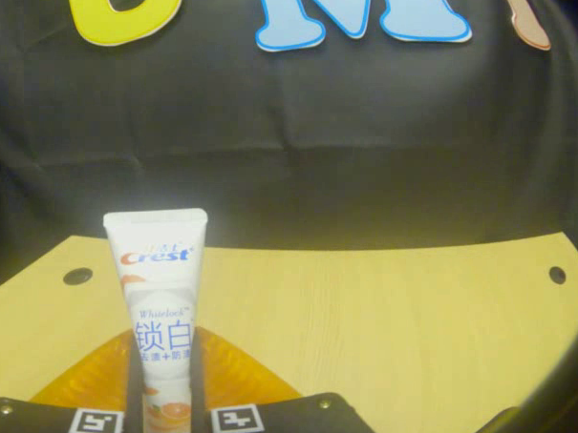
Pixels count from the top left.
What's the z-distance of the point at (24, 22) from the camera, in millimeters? 392 mm
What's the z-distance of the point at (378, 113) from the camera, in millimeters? 453 mm
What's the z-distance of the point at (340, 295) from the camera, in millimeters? 415 mm
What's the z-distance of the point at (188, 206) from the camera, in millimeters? 572 mm
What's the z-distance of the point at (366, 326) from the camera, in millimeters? 351 mm
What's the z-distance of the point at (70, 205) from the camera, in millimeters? 597 mm
